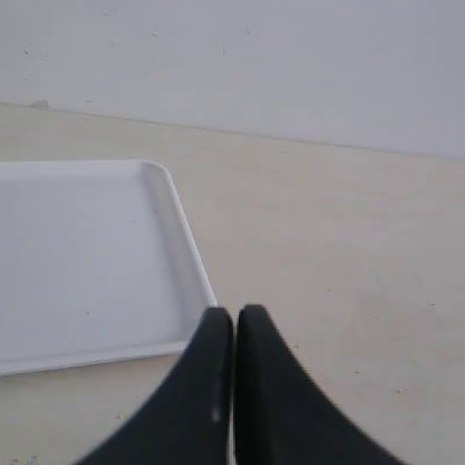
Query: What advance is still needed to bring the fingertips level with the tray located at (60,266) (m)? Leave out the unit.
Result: 0.281
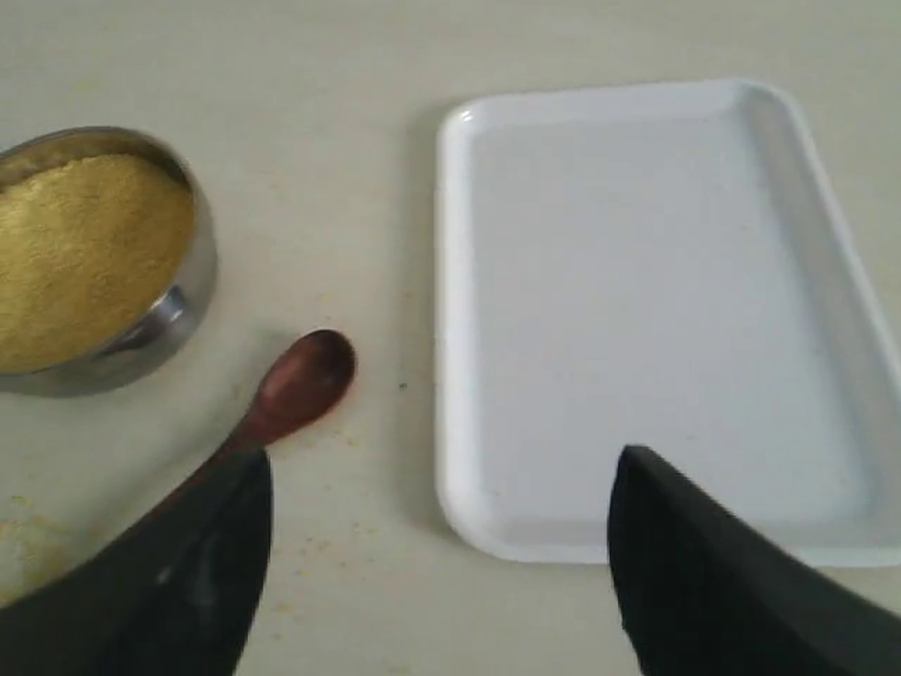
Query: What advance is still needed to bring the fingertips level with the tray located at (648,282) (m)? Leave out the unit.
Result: 0.223
